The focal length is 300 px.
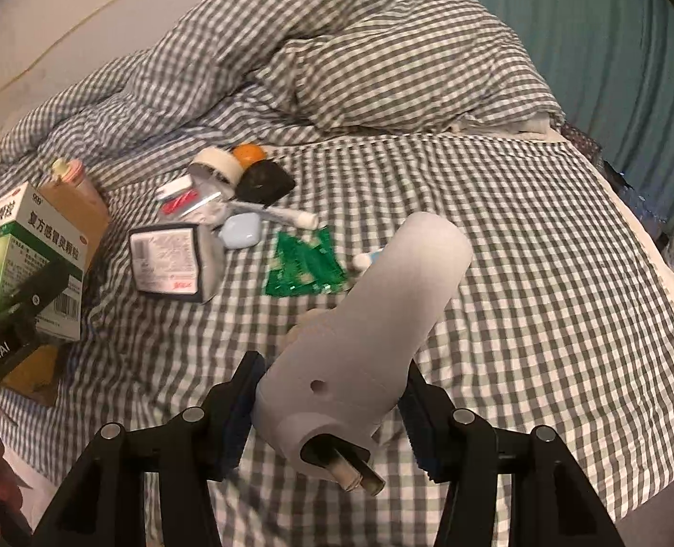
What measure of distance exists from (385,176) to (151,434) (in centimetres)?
38.1

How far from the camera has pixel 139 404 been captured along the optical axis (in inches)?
8.55

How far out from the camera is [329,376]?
8.5cm

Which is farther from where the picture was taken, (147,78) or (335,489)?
(147,78)

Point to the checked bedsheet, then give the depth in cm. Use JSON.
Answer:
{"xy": [544, 295], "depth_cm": 25.0}

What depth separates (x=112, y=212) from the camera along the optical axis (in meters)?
0.45

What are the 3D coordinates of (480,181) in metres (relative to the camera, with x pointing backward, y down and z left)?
(-0.357, -0.127, -0.196)

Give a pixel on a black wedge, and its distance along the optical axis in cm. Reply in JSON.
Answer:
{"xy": [265, 181], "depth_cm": 36.1}

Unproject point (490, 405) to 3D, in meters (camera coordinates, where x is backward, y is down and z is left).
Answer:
(-0.196, 0.105, -0.124)

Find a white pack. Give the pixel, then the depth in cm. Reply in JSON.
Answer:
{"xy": [171, 262], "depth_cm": 27.1}

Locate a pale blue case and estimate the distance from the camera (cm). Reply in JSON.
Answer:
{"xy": [241, 231], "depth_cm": 33.1}

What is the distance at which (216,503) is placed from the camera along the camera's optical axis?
159 mm

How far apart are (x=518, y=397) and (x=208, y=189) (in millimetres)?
402

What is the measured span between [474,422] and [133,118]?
57.8cm

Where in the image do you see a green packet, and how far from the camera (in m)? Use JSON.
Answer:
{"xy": [305, 267], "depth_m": 0.276}

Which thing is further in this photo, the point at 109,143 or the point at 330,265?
the point at 109,143

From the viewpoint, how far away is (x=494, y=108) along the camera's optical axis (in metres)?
0.39

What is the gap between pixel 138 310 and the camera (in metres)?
0.29

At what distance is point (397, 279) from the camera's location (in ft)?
0.35

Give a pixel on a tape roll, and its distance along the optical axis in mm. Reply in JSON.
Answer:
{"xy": [214, 164], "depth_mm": 334}

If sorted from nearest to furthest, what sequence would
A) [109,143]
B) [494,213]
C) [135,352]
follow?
1. [135,352]
2. [494,213]
3. [109,143]

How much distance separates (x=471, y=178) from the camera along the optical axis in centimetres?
36.3
